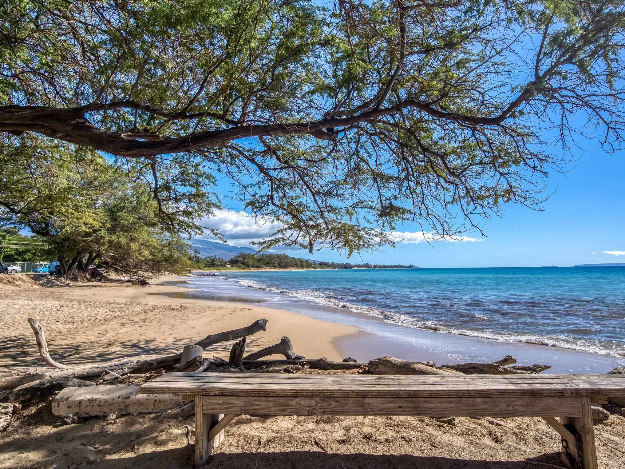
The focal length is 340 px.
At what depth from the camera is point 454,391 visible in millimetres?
2113

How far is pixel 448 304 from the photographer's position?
54.6ft

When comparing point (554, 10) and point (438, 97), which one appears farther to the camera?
point (438, 97)

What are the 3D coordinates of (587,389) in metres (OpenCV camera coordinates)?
(1.75, 0.98, 2.03)

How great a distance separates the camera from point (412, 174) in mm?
5131

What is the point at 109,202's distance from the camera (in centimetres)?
2066

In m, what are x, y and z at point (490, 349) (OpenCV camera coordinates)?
(4.01, 2.57, 7.28)

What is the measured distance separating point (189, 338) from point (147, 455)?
17.8 feet

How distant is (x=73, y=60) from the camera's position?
526 centimetres

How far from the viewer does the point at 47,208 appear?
7591 mm

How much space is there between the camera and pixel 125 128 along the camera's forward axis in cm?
567

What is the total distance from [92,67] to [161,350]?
4851 millimetres

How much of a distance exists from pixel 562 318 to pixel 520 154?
34.3 ft

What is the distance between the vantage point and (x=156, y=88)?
4.79m

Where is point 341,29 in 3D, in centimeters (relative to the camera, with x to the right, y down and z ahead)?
(37, -250, 403)

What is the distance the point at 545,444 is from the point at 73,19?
7.07 m

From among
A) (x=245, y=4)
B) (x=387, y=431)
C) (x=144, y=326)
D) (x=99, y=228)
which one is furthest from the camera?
(x=99, y=228)

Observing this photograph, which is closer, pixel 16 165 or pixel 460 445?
pixel 460 445

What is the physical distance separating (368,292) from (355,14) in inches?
894

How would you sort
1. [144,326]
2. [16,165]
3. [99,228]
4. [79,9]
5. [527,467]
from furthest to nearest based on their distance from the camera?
1. [99,228]
2. [144,326]
3. [16,165]
4. [79,9]
5. [527,467]

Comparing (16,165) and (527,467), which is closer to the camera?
(527,467)

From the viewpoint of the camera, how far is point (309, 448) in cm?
262

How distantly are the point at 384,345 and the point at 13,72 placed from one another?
8291mm
